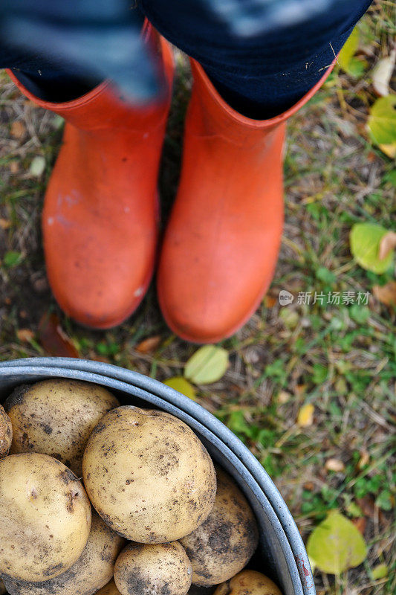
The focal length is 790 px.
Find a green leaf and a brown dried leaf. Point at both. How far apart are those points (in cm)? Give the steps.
Green leaf: pixel (336, 544), depth: about 68.8 cm
Brown dried leaf: pixel (55, 338), depth: about 70.6 cm
Difference across the image: about 30.5 cm
Depth difference = 70.6 - 68.8 = 1.8 cm
Total distance = sqrt(difference across the image^2 + depth difference^2) = sqrt(30.5^2 + 1.8^2) = 30.6 cm
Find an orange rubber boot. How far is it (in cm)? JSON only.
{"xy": [105, 200], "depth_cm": 64.1}
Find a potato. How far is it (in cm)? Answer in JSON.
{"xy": [148, 475], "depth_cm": 50.2}
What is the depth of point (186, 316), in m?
0.67
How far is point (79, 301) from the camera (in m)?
0.67
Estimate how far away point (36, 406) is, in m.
0.54
